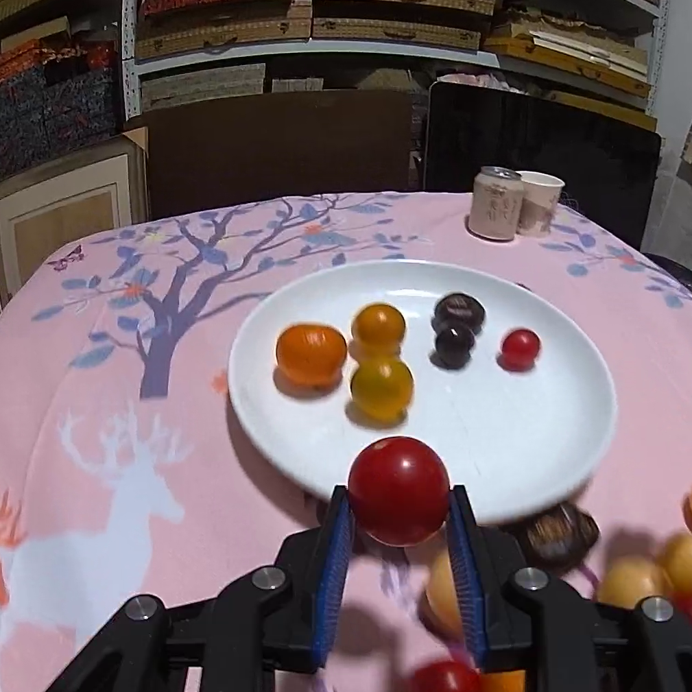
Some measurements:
1. To keep the red tomato at pixel x=399, y=490 from colliding with the paper cup, which sideways direction in the image should it not be moved, left or right?
Right
2. If a robot mixed up left and right and fetched what it thought was the left one of the red tomato at pixel x=399, y=490 and the paper cup in this image, which would it bring, the paper cup or the red tomato at pixel x=399, y=490?
The paper cup
3. With two side-by-side cameras at this spot, which would have the smaller pixel offset between views: the paper cup or the red tomato at pixel x=399, y=490?
The paper cup
4. Treating the picture as a map oriented with south at the top, which is further south: the red tomato at pixel x=399, y=490 or the paper cup?
The paper cup
5. If the items were listed from top to bottom as they appear in the image, would the red tomato at pixel x=399, y=490 come after the paper cup?
Yes
